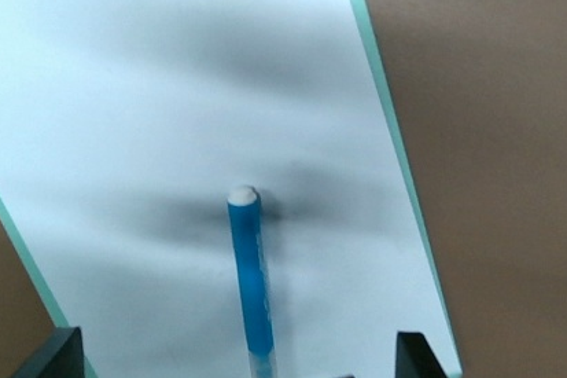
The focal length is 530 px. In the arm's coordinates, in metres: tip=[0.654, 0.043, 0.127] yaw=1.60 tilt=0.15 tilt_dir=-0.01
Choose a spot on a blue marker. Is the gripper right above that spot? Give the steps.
Blue marker: pixel (243, 202)
Where the gripper would land: (257, 205)
Error right in the picture ≈ -0.008 m
Error up in the picture ≈ 0.002 m
Picture right, in the arm's axes = (cos(yaw), sin(yaw)) = (cos(1.60), sin(1.60)) = (-0.029, 1.000)
Picture up, in the arm's axes = (-sin(yaw), cos(yaw)) = (-1.000, -0.029)
Move = error right · picture right + error up · picture up = -0.008 · (-0.029, 1.000) + 0.002 · (-1.000, -0.029) = (-0.002, -0.008) m
New position = tip + move = (0.654, 0.043) + (-0.002, -0.008) = (0.652, 0.035) m
Distance to move = √((-0.002)² + (-0.008)²) = 0.008 m
Lined up (within 0.02 m)? 0.008 < 0.02, so yes
